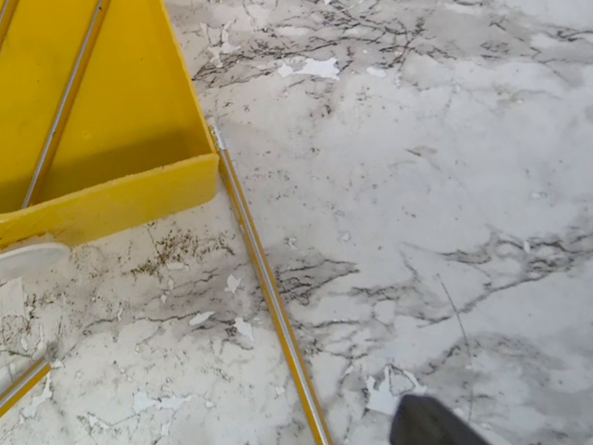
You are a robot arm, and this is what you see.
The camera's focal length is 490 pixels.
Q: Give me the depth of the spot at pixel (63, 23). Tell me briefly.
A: 259 millimeters from the camera.
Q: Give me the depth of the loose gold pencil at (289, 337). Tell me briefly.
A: 243 millimeters from the camera.
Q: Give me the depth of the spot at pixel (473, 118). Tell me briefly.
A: 289 millimeters from the camera.
